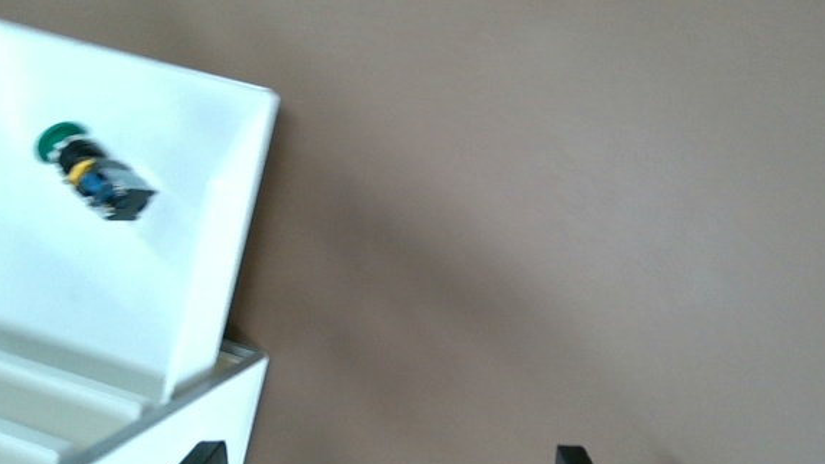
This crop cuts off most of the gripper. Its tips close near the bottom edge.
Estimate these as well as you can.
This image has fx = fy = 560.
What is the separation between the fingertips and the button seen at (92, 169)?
approx 349 mm
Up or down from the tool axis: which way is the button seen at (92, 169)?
up
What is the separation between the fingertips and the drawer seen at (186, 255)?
approx 328 mm
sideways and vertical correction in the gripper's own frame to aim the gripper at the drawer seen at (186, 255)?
left: 179 mm / up: 29 mm
